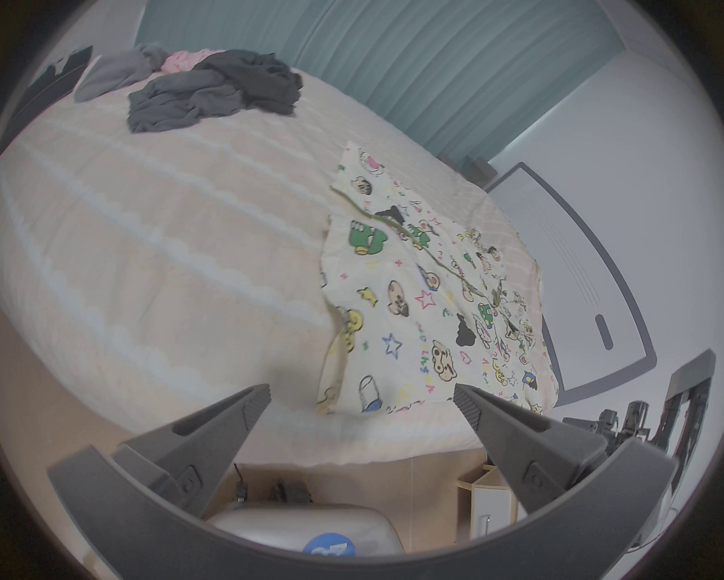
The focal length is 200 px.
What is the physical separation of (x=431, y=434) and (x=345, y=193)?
0.324 m

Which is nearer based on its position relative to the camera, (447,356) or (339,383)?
(339,383)

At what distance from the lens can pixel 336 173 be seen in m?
0.285

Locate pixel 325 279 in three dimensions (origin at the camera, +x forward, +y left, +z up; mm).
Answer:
(170, 32, 9)

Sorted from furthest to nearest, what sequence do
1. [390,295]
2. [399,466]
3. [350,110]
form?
1. [350,110]
2. [399,466]
3. [390,295]

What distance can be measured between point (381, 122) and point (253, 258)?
3.670ft

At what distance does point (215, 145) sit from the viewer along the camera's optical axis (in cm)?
18.0

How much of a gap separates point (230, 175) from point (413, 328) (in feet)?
0.879

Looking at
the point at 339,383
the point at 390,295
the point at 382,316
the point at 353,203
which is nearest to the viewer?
the point at 339,383

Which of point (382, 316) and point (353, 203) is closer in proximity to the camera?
point (382, 316)

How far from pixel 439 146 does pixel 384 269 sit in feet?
5.774

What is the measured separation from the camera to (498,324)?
0.364 metres

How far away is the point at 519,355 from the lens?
0.350 metres

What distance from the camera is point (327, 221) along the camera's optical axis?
0.738 ft

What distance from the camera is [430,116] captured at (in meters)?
1.133

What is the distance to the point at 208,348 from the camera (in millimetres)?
105

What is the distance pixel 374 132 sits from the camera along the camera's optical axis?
0.596 m

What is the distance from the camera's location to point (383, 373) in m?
0.161

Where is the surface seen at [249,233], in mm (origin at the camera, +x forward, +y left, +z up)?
(159, 102, 51)

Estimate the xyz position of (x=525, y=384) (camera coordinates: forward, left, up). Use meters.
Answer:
(0.295, -0.329, -0.190)

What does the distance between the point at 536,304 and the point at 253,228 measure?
2.809 ft

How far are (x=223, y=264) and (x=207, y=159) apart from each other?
0.153 m

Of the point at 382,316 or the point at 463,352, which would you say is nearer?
the point at 382,316
